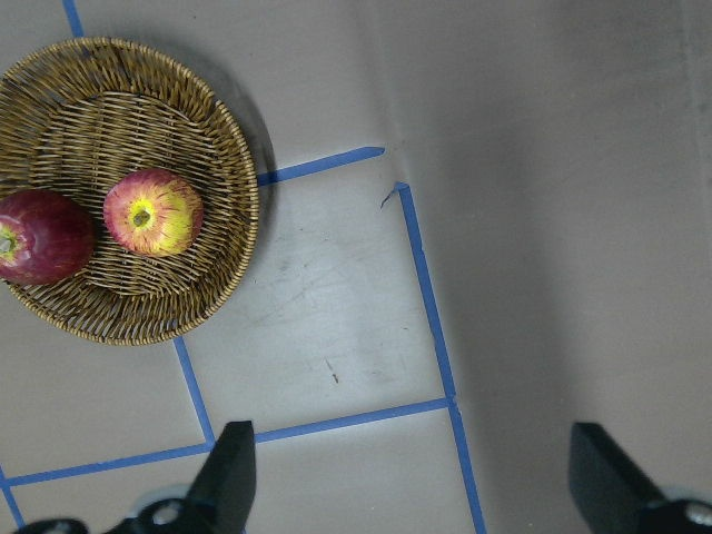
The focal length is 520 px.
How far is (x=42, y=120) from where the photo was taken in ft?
1.397

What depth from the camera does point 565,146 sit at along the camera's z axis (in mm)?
418

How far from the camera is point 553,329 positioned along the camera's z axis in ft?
1.493

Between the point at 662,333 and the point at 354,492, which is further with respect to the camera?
the point at 354,492

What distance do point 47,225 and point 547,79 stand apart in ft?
1.319

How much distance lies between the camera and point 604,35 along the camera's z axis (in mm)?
395

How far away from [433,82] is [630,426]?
35.3 cm

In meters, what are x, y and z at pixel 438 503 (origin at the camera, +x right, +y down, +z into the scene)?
(0.071, 0.229, 0.504)

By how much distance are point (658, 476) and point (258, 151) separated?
46.9 cm

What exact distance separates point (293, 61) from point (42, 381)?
15.11 inches

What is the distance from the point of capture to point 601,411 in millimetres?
471

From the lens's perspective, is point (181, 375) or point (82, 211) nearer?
point (82, 211)

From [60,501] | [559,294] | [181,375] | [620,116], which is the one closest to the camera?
[620,116]

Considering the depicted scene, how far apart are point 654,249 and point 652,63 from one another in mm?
148

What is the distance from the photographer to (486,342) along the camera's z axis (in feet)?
1.515

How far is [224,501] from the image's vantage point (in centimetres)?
11.1

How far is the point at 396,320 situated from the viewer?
0.463m

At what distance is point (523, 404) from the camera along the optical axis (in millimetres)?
474

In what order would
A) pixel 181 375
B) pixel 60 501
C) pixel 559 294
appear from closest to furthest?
1. pixel 559 294
2. pixel 181 375
3. pixel 60 501

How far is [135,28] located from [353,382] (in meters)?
0.351

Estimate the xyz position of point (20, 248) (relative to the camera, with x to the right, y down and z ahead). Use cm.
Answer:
(-25.7, -1.4, 38.5)

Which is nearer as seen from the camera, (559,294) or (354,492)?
(559,294)

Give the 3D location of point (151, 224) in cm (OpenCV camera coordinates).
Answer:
(-16.2, -3.3, 39.4)
